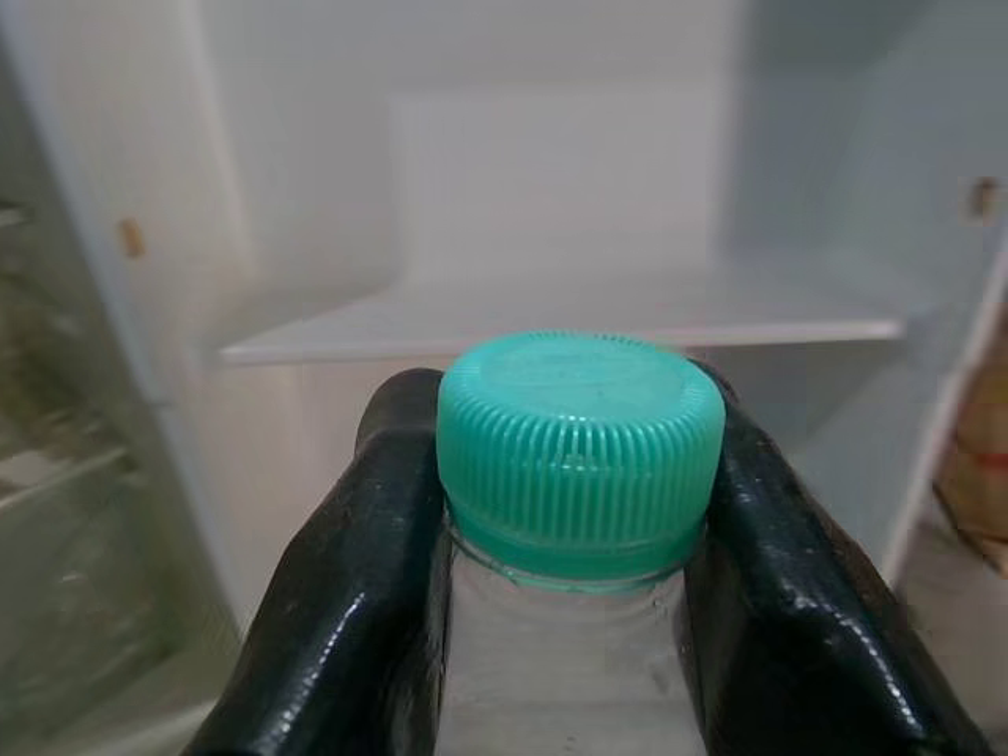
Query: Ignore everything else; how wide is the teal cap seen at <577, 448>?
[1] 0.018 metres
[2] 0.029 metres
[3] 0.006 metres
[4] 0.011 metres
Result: 2
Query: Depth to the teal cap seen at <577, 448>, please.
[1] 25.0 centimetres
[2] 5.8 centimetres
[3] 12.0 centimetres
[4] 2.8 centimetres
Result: 2
